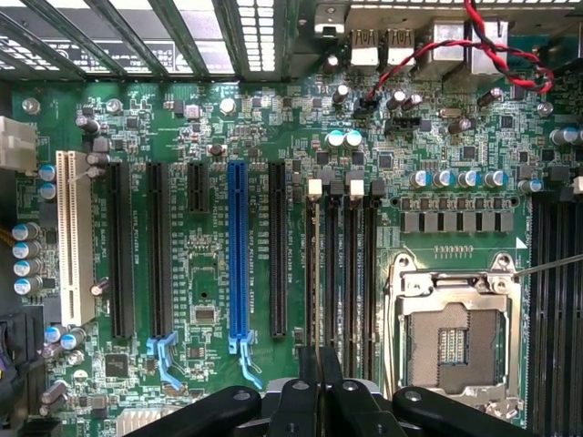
How distant is the open processor socket at (453, 333) from the surface at (551, 187)?
9.7 cm
the camera and the surface at (297, 327) less than 30 cm apart?
yes
I need to know if the open processor socket at (453, 333) is closer than 30 cm to the camera.
yes
I want to know how far the surface at (378, 277) is from the camera.
19.4 cm
So how far away from us is the surface at (162, 372) in this picture?
17.7 cm
how far away is the surface at (520, 147) from the camera in this shot
19.4 cm
How far away does the surface at (44, 161) sit from the point where this was shot?
18.4 cm
Is the surface at (151, 297) nearer than 10 cm to the camera or not?
no
